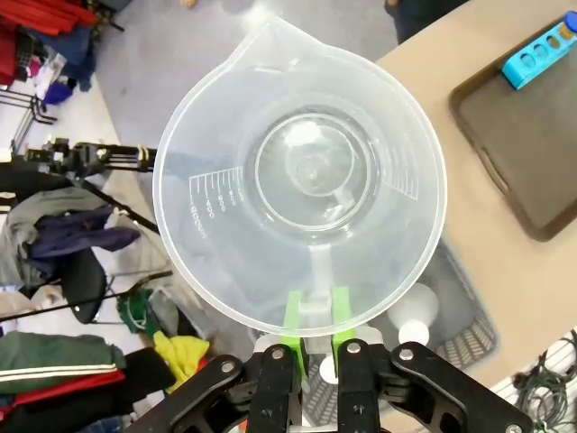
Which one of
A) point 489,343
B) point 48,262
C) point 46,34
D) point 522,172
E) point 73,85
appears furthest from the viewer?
point 73,85

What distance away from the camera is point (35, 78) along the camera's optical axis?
75.17 inches

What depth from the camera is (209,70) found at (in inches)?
65.86

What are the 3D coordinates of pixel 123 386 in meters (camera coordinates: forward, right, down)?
(1.068, -0.664, 0.655)

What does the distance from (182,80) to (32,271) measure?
1.365 meters

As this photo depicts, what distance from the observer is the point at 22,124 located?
7.761 ft

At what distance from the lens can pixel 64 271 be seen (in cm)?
155.5

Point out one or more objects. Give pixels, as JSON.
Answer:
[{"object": "beaker", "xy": [303, 172]}]

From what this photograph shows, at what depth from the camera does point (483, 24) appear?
0.441 meters

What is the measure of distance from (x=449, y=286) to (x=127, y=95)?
218.0 centimetres

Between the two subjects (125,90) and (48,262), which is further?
(125,90)

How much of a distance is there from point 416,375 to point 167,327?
168.8 cm

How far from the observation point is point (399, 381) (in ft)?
0.309

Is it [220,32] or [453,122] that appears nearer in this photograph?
[453,122]

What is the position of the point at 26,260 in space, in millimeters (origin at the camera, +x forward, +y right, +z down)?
(1255, -1323, 193)

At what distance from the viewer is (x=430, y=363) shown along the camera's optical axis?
0.092 meters

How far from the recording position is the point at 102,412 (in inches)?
34.76

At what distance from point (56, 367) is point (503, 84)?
1.408 meters
